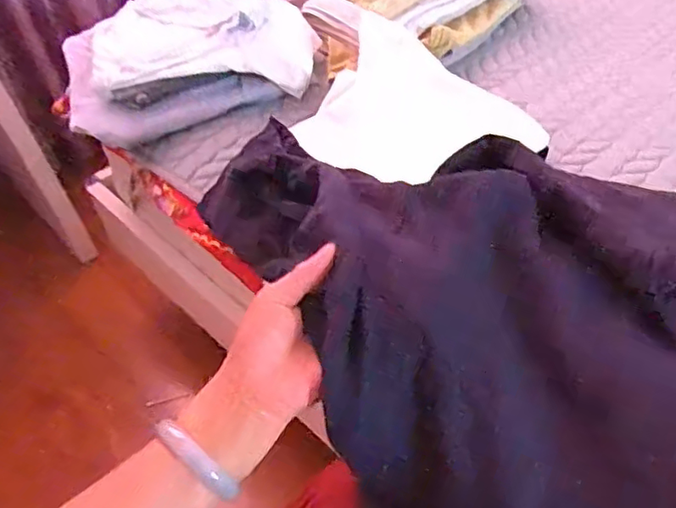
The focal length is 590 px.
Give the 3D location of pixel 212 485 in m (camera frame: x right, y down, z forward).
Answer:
(-0.076, 0.143, 0.375)

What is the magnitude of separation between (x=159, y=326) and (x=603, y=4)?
3.021 feet

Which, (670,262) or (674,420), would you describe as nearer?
(674,420)

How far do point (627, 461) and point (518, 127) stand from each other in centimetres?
38.2

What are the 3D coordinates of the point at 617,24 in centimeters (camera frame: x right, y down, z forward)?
(46.2, -38.0, 93.0)

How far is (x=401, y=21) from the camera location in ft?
2.684

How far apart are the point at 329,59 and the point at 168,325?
47.5 centimetres

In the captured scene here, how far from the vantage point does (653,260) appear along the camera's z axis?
0.461 meters

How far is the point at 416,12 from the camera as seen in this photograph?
2.717ft

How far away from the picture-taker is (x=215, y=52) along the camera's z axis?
0.792 metres

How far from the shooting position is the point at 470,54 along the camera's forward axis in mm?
870

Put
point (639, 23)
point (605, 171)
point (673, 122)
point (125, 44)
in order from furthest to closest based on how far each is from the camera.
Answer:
point (639, 23) > point (125, 44) > point (673, 122) > point (605, 171)

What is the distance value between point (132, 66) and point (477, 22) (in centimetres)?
48.9

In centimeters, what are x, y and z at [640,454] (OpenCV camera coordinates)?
(23.0, 15.2, 41.9)

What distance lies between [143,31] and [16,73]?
0.740 metres

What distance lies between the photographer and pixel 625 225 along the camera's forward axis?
1.602 feet

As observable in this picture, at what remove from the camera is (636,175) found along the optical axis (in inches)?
25.16

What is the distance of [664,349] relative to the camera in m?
0.424

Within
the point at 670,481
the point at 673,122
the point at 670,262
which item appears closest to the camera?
the point at 670,481

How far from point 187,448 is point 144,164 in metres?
0.508

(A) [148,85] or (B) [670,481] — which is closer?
(B) [670,481]

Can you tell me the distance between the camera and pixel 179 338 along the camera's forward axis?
0.967m

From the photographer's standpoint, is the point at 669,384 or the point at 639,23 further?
the point at 639,23
